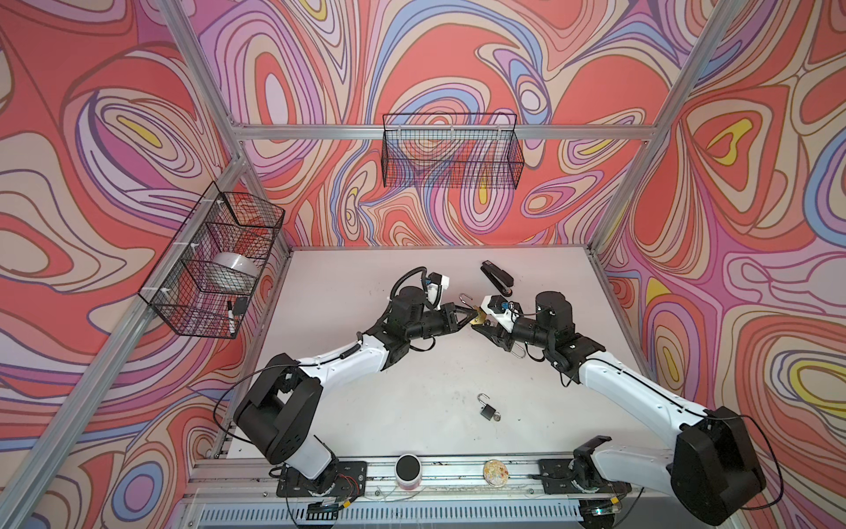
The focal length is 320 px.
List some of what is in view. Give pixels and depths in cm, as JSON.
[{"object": "small black padlock", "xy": [488, 411], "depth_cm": 83.9}, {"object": "white tape roll", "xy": [234, 271], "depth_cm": 70.7}]
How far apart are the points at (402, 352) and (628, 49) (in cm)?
91.9
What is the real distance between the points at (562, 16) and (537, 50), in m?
0.08
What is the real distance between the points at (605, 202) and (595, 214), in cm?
5.7
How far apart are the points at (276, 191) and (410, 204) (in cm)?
45.1
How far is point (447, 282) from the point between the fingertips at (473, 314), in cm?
10.4
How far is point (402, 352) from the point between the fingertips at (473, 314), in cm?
22.4
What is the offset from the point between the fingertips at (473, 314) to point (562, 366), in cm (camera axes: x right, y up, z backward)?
13.9, -7.8, 19.1
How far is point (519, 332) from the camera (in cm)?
70.8
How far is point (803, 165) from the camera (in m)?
0.58
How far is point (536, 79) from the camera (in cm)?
85.8
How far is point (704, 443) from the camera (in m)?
0.41
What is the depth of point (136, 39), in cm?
63.5
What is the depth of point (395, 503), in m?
0.72
